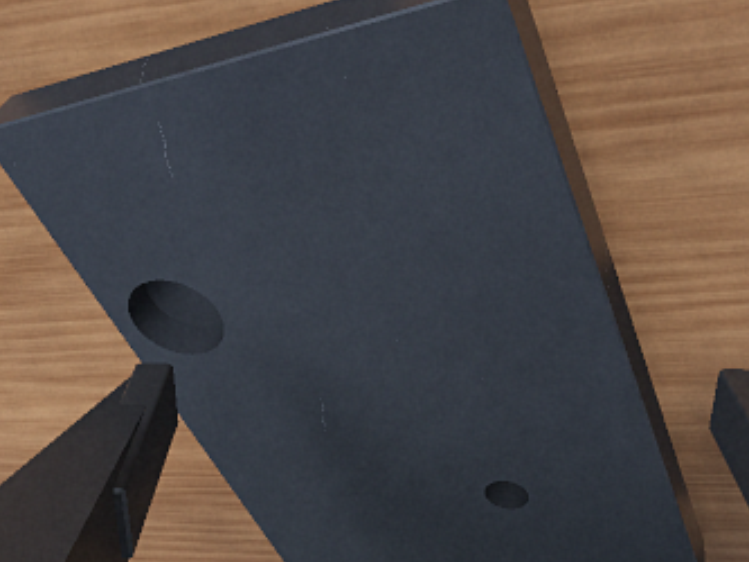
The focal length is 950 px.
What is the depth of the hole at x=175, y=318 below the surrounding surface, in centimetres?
0.8 centimeters.
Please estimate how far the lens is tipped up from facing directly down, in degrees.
43°.
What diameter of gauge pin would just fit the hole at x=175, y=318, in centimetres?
2.0 centimeters.
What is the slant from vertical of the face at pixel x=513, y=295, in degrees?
90°.
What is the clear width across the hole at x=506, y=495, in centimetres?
1.0 centimeters.
